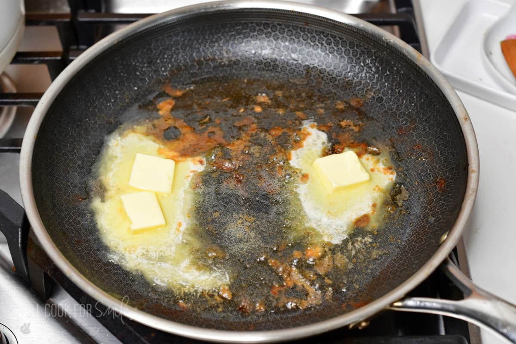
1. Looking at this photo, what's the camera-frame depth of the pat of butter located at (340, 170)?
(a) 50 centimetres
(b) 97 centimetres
a
